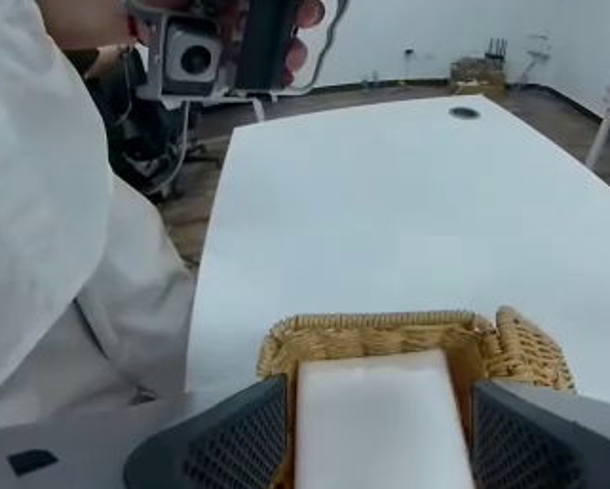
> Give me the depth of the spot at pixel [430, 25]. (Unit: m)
Roughly 2.22 metres from the viewpoint.
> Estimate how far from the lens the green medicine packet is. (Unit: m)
The camera can't see the green medicine packet from here.
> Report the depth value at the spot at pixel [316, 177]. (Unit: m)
About 0.42 metres.
